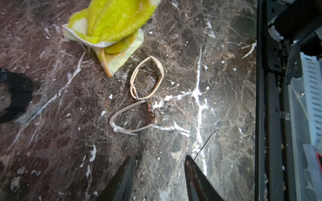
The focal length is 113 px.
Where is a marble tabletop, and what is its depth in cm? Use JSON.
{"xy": [217, 87], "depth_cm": 21.3}
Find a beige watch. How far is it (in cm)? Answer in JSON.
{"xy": [160, 70], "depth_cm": 18.2}
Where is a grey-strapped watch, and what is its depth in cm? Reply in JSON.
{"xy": [151, 111], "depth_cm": 18.9}
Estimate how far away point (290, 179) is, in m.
0.174
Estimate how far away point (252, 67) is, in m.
0.231
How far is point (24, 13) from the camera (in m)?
0.232
